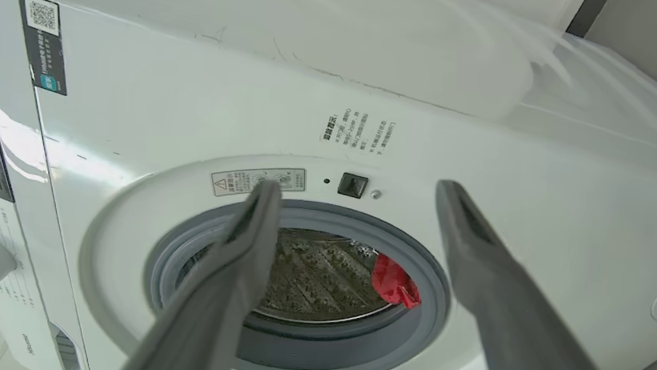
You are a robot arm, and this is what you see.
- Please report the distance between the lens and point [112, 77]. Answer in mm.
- Close to 268 mm.
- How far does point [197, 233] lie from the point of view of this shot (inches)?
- Maybe 15.3 in.
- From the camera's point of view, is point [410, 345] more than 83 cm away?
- no
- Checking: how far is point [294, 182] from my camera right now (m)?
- Its depth is about 0.341 m.
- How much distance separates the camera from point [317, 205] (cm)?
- Around 35.8 cm.
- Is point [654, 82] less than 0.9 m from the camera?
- yes
